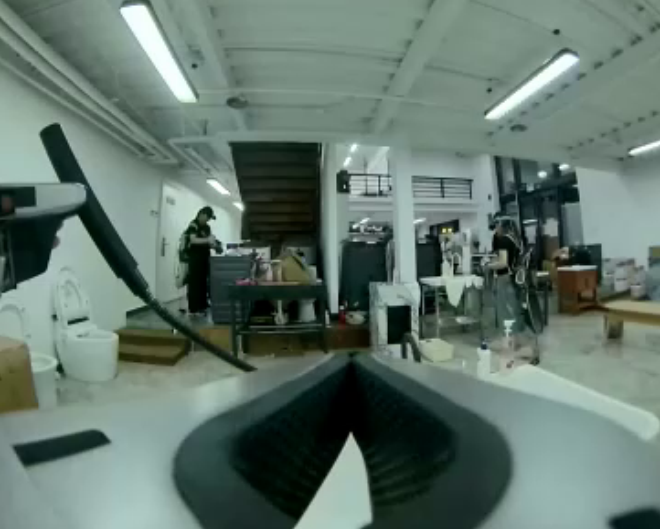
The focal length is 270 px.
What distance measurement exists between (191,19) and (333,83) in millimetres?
1495

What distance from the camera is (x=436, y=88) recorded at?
2.367m

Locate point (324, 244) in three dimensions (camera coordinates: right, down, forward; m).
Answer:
(-0.079, -0.284, 3.925)

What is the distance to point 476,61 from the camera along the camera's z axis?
1.843 metres

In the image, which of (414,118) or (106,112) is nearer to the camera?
(106,112)

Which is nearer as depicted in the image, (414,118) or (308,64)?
(308,64)

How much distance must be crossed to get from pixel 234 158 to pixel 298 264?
190.4 centimetres

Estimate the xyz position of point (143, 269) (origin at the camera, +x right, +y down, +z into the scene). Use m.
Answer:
(-2.688, 0.143, 3.637)

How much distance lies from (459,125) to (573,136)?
1988 millimetres

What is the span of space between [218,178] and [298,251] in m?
2.096

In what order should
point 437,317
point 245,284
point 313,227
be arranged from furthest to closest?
point 313,227
point 437,317
point 245,284

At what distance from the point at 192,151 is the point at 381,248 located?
2.894 metres

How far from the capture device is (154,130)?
3.005 metres

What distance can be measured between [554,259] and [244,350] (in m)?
6.212

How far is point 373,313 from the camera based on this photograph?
120.91 inches

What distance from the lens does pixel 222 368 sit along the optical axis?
104.31 inches

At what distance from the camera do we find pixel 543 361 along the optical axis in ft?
7.506

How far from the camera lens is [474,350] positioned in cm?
285.3

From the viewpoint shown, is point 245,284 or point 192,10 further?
point 245,284

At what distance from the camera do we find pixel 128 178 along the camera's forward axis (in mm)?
3100

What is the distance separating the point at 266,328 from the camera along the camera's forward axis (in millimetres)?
2932

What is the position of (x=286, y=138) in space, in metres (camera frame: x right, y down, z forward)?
(-0.565, -1.553, 3.181)

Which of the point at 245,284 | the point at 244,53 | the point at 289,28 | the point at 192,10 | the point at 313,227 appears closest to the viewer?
the point at 192,10
